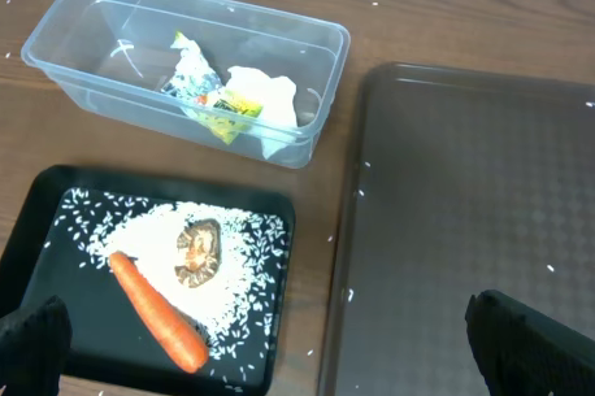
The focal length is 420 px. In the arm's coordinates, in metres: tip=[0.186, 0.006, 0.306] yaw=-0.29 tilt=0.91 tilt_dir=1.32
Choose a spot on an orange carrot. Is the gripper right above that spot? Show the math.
Orange carrot: pixel (176, 334)
Going straight down, the gripper lands at: (280, 355)
Error right in the image: about -0.091 m
Error up in the image: about 0.016 m
Image right, in the arm's axes = (cos(yaw), sin(yaw)) = (cos(-0.29), sin(-0.29)) = (0.958, -0.286)
Image up, in the arm's axes = (-sin(yaw), cos(yaw)) = (0.286, 0.958)
Move = error right * image right + error up * image up = -0.091 * (0.958, -0.286) + 0.016 * (0.286, 0.958) = (-0.083, 0.041) m
New position = tip + move = (0.186, 0.006) + (-0.083, 0.041) = (0.103, 0.047) m
Distance to move = sqrt((-0.083)^2 + 0.041^2) = 0.093 m
Lined up (within 0.02 m)? 0.093 >= 0.02, so no
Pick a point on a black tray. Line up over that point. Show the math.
Black tray: pixel (117, 356)
Going straight down, the gripper lands at: (280, 355)
Error right in the image: about -0.149 m
Error up in the image: about -0.003 m
Image right, in the arm's axes = (cos(yaw), sin(yaw)) = (cos(-0.29), sin(-0.29)) = (0.958, -0.286)
Image up, in the arm's axes = (-sin(yaw), cos(yaw)) = (0.286, 0.958)
Move = error right * image right + error up * image up = -0.149 * (0.958, -0.286) + (-0.003) * (0.286, 0.958) = (-0.144, 0.040) m
New position = tip + move = (0.186, 0.006) + (-0.144, 0.040) = (0.042, 0.046) m
Distance to move = sqrt((-0.144)^2 + 0.040^2) = 0.149 m
Lined up before the move (within 0.02 m)? 0.149 >= 0.02, so no
